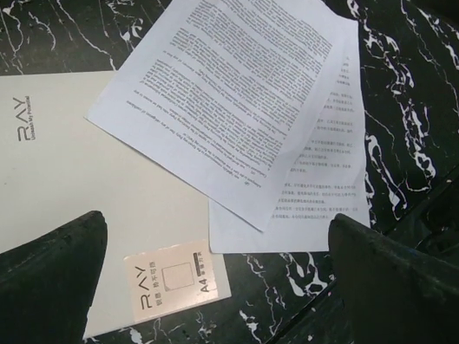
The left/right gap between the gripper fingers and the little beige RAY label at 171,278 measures 4.5 cm left.
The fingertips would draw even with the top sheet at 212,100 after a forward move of 23.1 cm.
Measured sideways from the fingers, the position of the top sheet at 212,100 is 0.9 cm left.
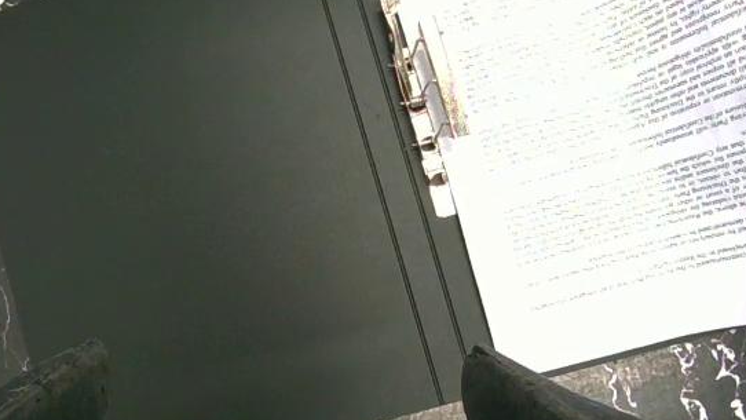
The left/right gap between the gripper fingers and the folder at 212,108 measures 4.6 cm left.
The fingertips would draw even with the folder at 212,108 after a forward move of 22.5 cm.
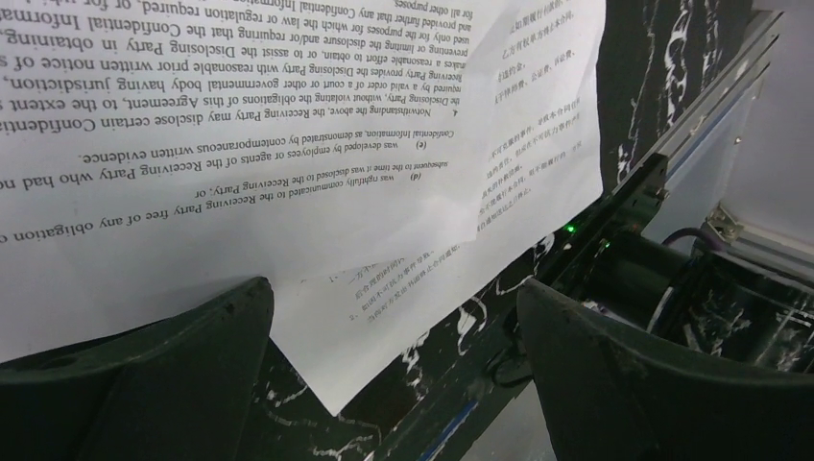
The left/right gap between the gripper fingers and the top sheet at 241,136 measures 4.4 cm left.
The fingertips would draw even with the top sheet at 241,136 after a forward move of 1.7 cm.
